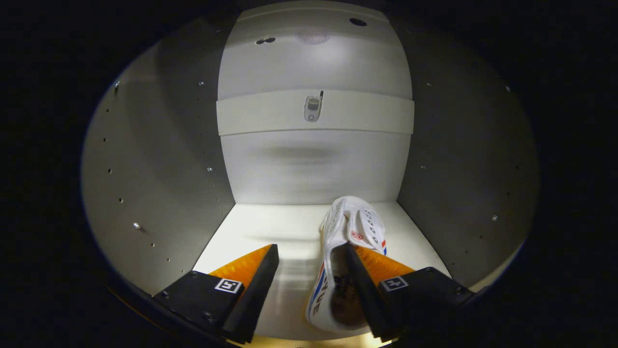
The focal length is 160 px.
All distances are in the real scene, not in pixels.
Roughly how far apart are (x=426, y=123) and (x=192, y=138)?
0.347 metres

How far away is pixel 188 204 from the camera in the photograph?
0.166 metres

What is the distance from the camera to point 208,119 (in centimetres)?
20.3

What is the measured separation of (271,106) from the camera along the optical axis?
0.222 metres

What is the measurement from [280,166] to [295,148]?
46 mm

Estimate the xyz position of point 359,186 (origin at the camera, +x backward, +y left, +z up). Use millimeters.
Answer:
(-289, -89, -13)

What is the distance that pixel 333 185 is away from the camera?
290 millimetres

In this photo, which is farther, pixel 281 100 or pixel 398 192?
pixel 398 192

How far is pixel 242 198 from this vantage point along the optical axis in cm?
30.5

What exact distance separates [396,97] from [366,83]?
0.197 ft

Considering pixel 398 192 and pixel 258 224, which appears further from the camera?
pixel 398 192

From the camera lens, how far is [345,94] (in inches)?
8.35

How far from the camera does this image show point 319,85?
0.678 feet

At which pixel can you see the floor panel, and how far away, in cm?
(260, 227), 23.2 cm

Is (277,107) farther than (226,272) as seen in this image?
Yes

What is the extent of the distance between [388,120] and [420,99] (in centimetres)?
7.5

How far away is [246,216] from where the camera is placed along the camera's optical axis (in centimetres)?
25.9

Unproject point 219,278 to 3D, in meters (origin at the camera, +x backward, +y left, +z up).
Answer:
(-0.066, 0.058, -0.069)

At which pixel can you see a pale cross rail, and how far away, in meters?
[270,112], 0.227 meters
